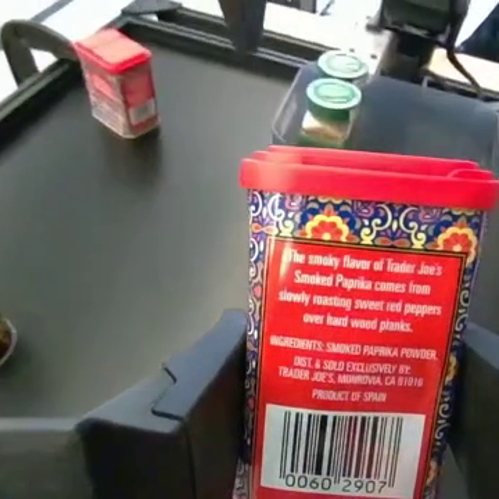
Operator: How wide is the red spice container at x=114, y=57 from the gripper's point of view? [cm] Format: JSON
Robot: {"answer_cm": 7.3}
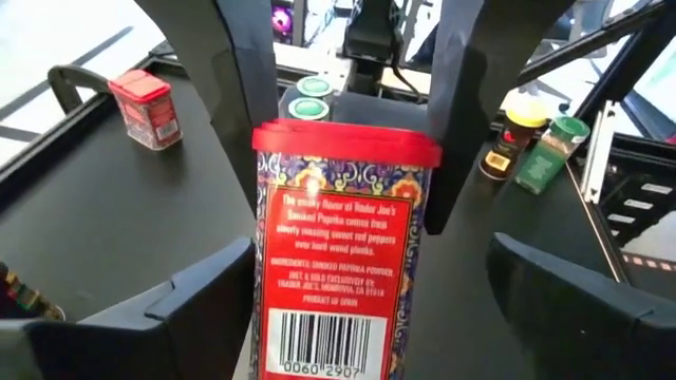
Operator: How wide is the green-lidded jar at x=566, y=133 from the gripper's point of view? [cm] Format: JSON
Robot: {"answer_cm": 4.9}
